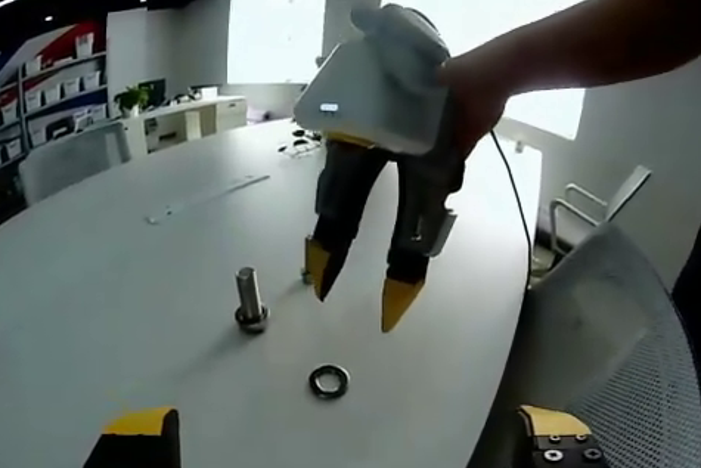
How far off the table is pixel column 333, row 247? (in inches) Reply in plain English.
Its height is 4.5 inches.
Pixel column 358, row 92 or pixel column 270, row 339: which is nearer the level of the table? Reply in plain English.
Pixel column 270, row 339 is lower.
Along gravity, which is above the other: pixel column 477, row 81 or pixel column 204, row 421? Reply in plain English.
Pixel column 477, row 81 is higher.
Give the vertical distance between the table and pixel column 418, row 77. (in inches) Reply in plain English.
Its height is 9.4 inches.
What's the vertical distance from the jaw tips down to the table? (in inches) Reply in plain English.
The tips are 4.7 inches up.
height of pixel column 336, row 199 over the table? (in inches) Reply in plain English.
It's 5.9 inches up.
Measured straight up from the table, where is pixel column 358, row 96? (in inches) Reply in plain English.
It's 8.9 inches up.
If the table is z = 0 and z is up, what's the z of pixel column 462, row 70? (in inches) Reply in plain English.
It's 9.9 inches up.
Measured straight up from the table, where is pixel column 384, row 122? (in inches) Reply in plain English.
It's 8.5 inches up.
